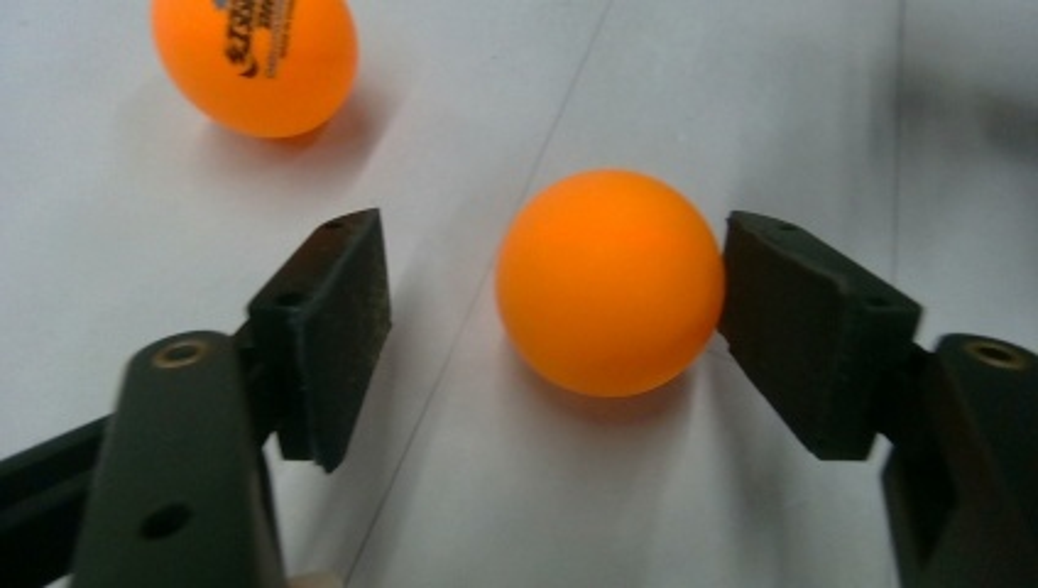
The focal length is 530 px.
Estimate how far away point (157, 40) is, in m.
0.10
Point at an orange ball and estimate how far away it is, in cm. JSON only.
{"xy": [610, 268], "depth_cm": 7.9}
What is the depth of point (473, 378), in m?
0.11
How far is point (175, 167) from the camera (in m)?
0.12
